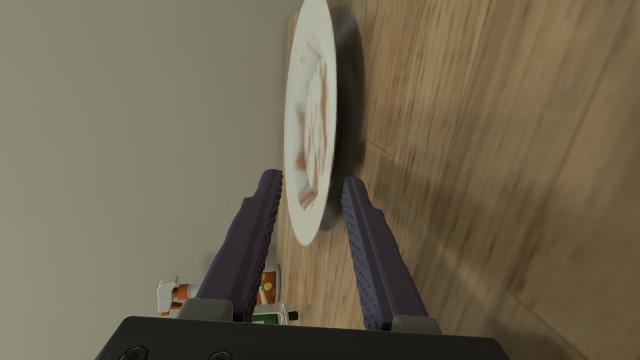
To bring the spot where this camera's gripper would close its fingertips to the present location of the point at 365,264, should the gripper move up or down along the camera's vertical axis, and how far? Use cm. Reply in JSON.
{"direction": "down", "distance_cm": 2.7}

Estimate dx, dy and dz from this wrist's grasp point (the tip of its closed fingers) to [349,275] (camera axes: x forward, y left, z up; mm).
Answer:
(55, -28, -74)

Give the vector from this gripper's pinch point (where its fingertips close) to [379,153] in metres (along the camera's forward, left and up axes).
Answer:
(0.005, -0.042, 0.020)

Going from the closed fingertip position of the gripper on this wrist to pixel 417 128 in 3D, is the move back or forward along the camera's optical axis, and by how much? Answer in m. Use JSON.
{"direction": "back", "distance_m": 0.033}

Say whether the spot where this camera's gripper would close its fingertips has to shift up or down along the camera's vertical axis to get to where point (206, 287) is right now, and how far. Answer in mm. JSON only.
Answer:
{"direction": "down", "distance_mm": 27}

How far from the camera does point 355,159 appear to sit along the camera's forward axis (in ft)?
0.694

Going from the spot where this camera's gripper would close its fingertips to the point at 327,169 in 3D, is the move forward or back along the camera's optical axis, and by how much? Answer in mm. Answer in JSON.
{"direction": "forward", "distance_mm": 35}

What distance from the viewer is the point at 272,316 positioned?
2.330ft

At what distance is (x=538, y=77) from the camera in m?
0.079

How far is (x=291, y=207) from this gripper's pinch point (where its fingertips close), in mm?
198

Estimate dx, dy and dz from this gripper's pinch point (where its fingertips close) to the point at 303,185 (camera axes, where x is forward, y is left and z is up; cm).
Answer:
(17.7, 1.6, -0.3)

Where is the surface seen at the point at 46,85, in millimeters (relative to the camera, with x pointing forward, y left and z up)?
(507, 503, 174)

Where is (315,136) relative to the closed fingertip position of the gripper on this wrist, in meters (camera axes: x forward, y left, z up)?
(0.140, 0.001, 0.052)

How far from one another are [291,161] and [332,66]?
0.206 meters

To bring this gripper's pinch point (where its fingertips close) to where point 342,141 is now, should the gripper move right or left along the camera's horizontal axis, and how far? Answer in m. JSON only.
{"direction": "right", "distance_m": 0.024}

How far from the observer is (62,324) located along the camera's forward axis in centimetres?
69.2

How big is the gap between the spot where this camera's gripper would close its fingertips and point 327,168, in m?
0.039

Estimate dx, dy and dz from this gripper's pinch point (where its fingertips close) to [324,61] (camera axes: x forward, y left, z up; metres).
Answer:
(0.106, -0.009, 0.121)

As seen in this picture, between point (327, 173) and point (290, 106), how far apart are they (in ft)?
0.695

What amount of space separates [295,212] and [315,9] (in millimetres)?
214
